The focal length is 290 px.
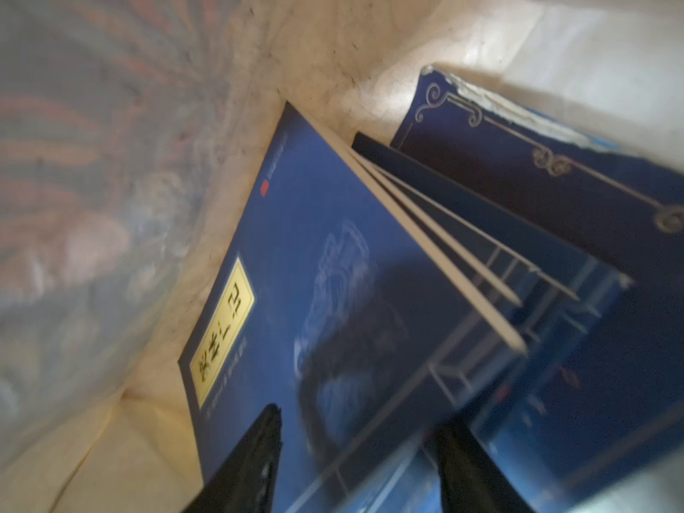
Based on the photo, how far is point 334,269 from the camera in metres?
0.106

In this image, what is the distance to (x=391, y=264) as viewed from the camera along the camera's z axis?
8.8 cm

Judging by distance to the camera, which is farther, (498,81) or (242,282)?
(242,282)

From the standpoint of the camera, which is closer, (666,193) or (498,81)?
(666,193)

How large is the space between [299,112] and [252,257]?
0.230ft

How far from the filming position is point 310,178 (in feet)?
0.409

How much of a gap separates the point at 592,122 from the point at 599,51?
23 mm

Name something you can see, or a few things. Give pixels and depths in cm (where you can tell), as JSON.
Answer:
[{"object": "yellow title label", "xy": [225, 328], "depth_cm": 15.8}, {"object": "books", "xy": [463, 248]}]

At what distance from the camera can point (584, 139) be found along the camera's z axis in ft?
0.298

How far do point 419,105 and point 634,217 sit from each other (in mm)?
99

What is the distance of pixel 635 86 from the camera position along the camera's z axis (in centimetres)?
8.8

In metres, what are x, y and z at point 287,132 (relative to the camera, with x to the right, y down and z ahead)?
(-0.026, -0.057, 0.142)

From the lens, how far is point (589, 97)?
0.097 meters

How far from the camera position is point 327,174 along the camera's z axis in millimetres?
116

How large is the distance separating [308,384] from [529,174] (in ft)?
0.349

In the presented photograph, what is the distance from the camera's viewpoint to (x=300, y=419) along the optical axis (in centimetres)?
10.5

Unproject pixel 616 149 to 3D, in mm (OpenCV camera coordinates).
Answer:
(85, -31, 84)

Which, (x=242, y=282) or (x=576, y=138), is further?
(x=242, y=282)
